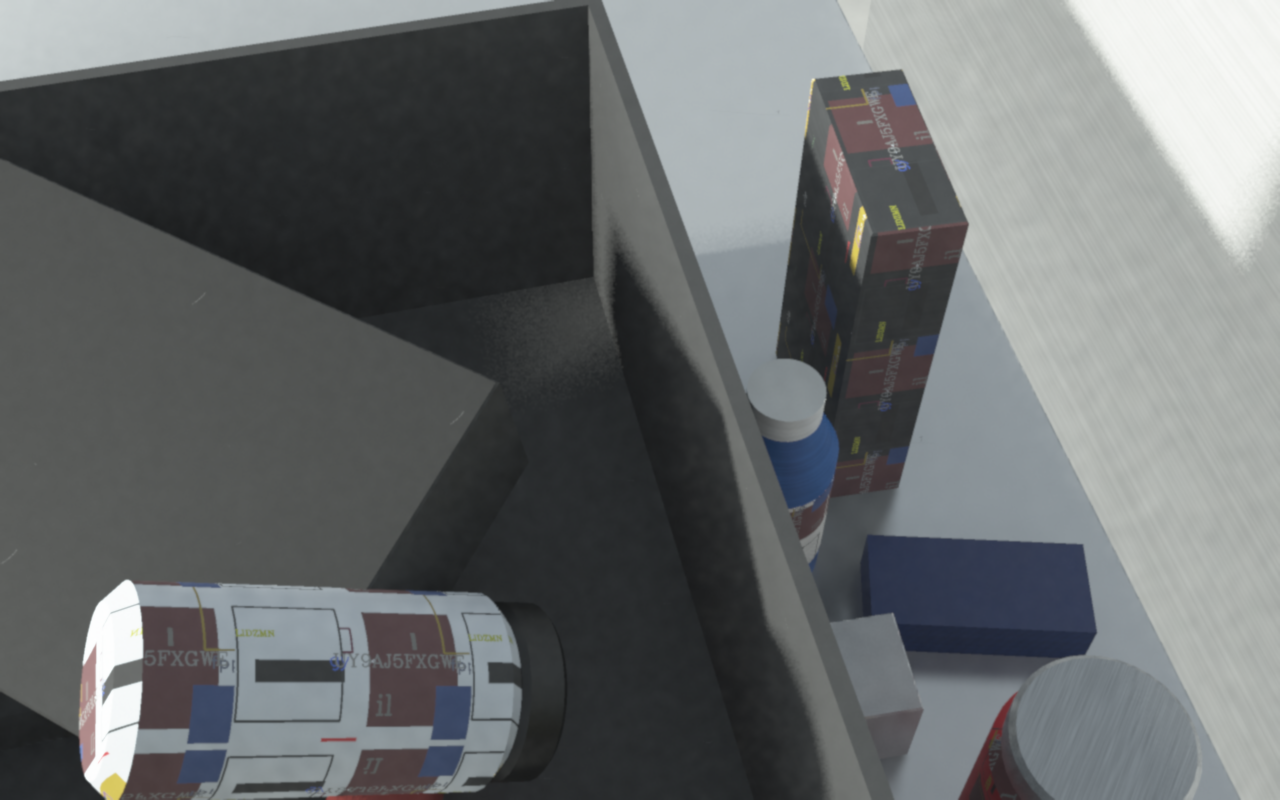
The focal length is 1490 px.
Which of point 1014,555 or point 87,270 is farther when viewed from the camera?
point 1014,555

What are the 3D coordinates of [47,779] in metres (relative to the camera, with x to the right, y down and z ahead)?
(-0.232, 0.149, 0.583)

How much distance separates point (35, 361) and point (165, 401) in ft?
0.163

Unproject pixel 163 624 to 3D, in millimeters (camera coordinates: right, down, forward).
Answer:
(-127, 60, 397)

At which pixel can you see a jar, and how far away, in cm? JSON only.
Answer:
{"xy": [315, 692], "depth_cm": 40.9}

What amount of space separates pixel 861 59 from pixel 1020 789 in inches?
19.91

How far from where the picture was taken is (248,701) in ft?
1.311

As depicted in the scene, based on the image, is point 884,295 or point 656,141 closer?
point 884,295

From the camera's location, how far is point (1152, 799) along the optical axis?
0.448 m

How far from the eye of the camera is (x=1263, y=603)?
91.5 centimetres

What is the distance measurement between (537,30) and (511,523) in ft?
0.696

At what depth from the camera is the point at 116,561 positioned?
457mm

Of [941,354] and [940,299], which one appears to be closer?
[940,299]

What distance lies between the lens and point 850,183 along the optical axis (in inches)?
21.67

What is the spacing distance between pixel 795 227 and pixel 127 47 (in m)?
0.436

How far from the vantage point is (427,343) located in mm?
719

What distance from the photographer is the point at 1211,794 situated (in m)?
0.588

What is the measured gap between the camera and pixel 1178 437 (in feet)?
3.216
